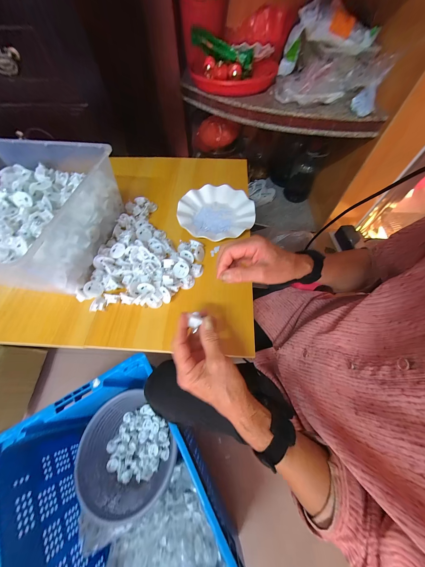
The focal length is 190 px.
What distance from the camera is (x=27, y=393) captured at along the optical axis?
741 mm

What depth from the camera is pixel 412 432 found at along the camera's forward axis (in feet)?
0.59

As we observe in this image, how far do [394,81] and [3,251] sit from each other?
1137mm

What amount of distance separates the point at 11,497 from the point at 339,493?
686mm

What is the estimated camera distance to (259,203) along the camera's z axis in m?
1.19

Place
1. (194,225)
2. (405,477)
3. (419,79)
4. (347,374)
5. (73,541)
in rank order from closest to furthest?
(405,477) → (347,374) → (194,225) → (73,541) → (419,79)

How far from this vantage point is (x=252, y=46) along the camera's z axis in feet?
2.31

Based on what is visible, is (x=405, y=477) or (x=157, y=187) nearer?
(x=405, y=477)

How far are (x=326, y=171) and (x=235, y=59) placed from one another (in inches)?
24.39

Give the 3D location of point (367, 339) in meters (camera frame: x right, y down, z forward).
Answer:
(0.221, 0.080, 0.275)

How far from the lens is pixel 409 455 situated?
0.581 feet

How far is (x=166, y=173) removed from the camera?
0.63 meters

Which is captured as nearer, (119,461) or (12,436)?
(12,436)

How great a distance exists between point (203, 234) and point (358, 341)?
0.34 metres

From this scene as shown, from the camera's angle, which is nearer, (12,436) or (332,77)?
(12,436)

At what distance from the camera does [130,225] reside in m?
0.45

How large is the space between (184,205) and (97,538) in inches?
35.83

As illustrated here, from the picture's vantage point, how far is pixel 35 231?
35.3cm

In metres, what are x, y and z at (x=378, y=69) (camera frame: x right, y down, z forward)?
(0.506, -0.650, 0.585)

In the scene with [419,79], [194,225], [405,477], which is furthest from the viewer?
[419,79]

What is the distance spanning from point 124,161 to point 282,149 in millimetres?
939

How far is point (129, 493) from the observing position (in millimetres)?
567

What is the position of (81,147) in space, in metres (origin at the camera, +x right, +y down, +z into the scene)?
(-0.271, -0.280, 0.397)
